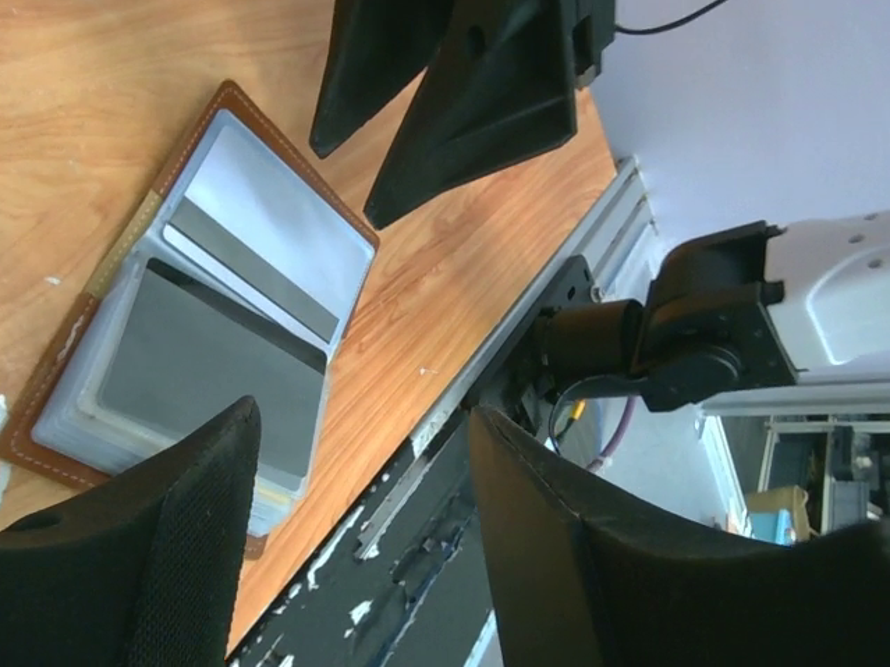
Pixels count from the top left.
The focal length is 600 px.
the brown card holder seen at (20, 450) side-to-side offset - Left: 10.2 cm.
